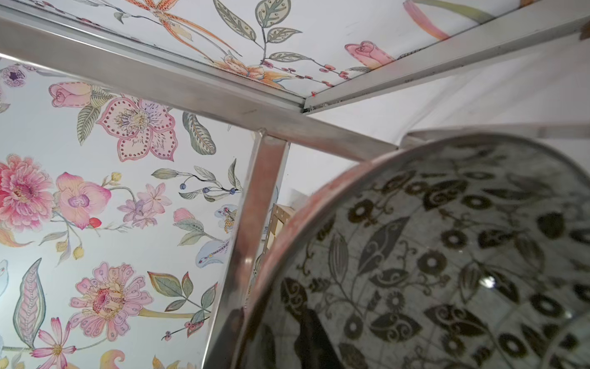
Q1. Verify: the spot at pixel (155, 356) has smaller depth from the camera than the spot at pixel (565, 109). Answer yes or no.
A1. No.

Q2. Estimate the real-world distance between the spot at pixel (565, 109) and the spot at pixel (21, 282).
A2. About 766 millimeters.

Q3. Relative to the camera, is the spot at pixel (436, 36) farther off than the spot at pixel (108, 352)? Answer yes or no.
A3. No.

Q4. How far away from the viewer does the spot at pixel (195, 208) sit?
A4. About 585 millimeters.

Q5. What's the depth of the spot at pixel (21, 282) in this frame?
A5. About 493 millimeters.

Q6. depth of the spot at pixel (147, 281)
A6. About 571 millimeters.

